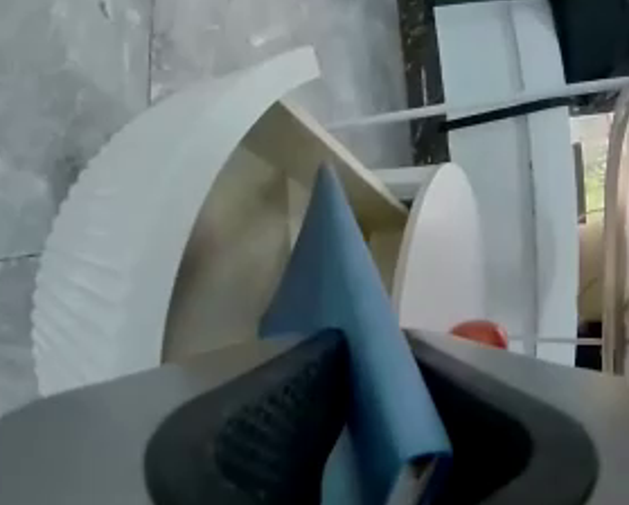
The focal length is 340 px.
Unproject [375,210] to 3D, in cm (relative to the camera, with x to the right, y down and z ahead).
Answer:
(6.2, -4.1, 34.3)

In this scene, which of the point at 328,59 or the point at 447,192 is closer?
the point at 447,192

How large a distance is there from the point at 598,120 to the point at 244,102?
894 mm

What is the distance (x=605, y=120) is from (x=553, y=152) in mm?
193

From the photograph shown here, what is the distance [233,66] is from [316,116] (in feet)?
0.565

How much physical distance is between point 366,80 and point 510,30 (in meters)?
0.399

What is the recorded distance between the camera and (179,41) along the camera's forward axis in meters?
0.300

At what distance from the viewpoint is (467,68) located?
2.308 feet

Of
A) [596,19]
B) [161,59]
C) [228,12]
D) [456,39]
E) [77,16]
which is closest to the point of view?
[77,16]

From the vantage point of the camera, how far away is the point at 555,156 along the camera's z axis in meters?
0.641

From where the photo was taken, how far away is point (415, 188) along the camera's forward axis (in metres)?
0.360

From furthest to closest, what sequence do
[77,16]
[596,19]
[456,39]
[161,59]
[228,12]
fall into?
[456,39] > [596,19] > [228,12] > [161,59] > [77,16]

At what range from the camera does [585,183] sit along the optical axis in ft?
2.808

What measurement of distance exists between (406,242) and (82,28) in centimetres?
33.7

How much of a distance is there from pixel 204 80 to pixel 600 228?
912 mm

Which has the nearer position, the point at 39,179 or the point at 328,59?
the point at 39,179

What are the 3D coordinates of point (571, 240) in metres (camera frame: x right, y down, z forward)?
(0.602, -0.001, 0.684)

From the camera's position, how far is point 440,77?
751mm

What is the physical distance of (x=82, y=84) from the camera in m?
0.235

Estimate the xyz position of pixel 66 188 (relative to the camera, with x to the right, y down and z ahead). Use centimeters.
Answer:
(-19.5, -4.1, 24.0)

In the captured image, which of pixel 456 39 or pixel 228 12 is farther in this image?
pixel 456 39

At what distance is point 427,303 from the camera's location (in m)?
0.325

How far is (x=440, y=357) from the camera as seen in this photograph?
0.293 ft
